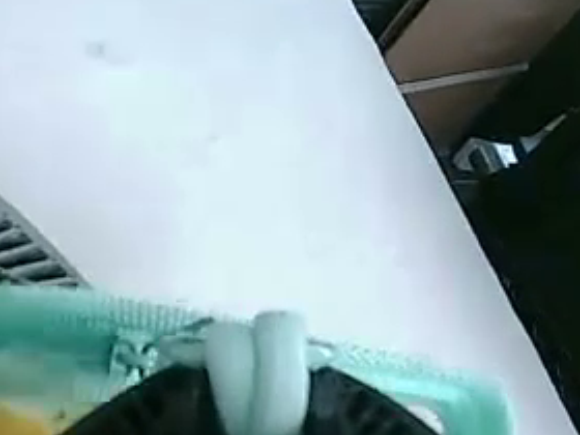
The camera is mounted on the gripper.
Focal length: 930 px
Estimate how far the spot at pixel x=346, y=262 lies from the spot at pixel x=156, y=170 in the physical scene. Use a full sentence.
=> The vector from the spot at pixel x=156, y=170 to the spot at pixel x=346, y=262 has a length of 0.115 metres.
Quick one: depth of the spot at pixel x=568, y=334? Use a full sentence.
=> The camera is separated from the spot at pixel x=568, y=334 by 0.705 metres.
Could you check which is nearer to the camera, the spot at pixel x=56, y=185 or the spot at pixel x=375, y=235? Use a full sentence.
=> Of the spot at pixel x=56, y=185 and the spot at pixel x=375, y=235, the lower depth value goes to the spot at pixel x=56, y=185.
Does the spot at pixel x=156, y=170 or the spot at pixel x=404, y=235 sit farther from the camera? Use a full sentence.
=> Of the spot at pixel x=156, y=170 and the spot at pixel x=404, y=235, the more remote from the camera is the spot at pixel x=404, y=235.
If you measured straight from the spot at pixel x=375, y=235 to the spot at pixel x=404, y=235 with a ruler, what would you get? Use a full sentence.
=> The spot at pixel x=375, y=235 and the spot at pixel x=404, y=235 are 0.022 metres apart.
